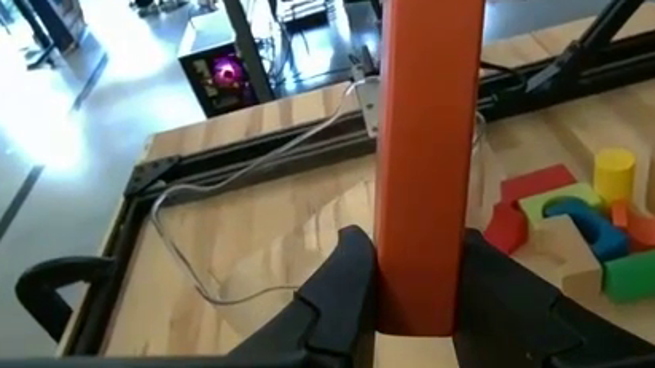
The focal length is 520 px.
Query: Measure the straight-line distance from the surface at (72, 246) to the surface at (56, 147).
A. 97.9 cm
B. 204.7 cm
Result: A
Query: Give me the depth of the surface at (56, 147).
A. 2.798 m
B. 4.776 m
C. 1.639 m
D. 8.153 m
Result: A
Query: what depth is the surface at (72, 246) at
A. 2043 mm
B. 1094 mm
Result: A
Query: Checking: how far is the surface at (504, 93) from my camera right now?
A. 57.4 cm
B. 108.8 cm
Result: A
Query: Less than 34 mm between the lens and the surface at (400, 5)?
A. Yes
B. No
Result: B
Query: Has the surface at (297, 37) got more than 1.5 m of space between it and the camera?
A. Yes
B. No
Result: A
